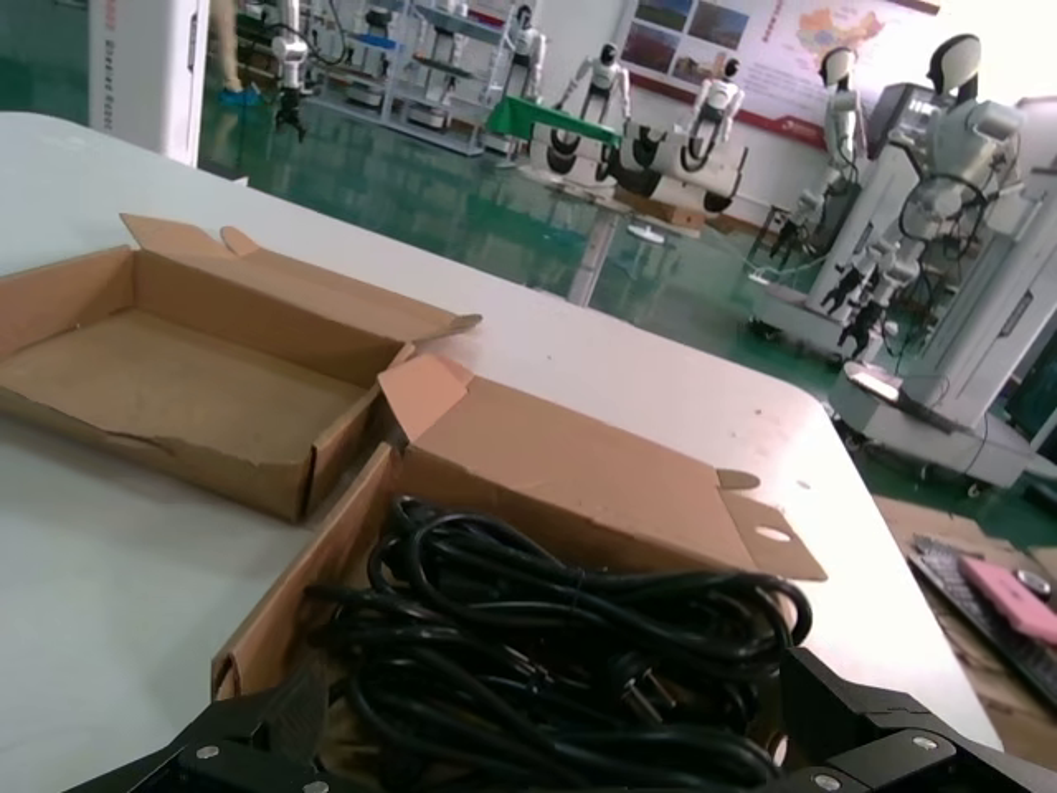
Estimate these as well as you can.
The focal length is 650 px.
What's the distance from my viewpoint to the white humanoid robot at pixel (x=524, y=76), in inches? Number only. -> 179.1
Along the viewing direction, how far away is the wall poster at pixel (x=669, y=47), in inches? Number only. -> 181.0
